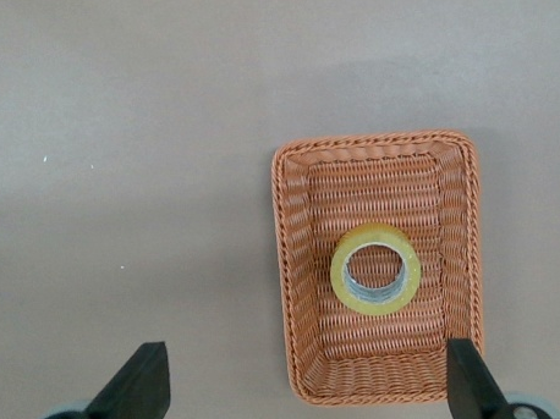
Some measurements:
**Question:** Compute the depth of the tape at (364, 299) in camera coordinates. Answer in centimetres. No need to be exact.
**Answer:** 61 cm or so.

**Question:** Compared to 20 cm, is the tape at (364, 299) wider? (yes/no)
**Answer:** no

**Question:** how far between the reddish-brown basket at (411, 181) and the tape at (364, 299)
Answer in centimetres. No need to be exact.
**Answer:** The distance is about 16 cm.

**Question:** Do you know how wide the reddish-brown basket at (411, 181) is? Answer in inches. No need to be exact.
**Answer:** Around 10 in, I'd say.

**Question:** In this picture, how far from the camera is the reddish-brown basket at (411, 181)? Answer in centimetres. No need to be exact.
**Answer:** It's roughly 62 cm from the lens.

